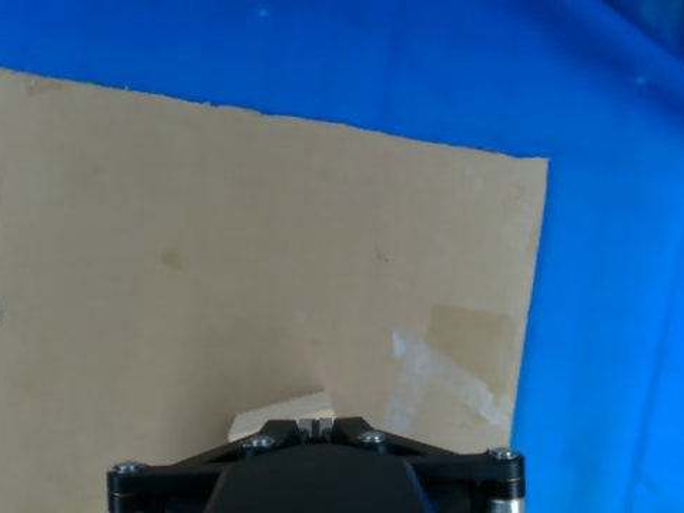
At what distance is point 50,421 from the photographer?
1.337 ft

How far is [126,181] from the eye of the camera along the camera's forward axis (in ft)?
1.376

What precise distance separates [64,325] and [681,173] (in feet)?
1.405

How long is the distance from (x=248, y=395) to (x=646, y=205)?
0.300 metres

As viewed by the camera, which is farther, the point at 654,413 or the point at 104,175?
the point at 654,413

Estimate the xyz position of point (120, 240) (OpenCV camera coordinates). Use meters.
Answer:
(-0.145, -0.011, 0.417)

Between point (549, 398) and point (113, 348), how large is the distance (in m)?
0.292

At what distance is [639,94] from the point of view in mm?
454

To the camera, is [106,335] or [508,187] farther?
[508,187]

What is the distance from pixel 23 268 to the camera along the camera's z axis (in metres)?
0.411

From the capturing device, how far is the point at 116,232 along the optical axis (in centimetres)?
41.7

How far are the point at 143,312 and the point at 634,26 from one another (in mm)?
387

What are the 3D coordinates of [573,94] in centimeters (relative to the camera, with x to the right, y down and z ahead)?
(15.9, -11.1, 45.1)

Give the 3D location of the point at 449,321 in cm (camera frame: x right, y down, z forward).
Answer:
(7.2, 4.4, 43.4)

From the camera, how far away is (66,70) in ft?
1.381

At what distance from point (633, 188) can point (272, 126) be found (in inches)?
9.86

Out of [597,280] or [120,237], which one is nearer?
[120,237]

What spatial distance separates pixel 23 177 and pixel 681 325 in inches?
17.81

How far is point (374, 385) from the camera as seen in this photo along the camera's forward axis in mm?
427

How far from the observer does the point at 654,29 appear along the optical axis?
45.5cm

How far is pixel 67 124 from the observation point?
0.418 metres
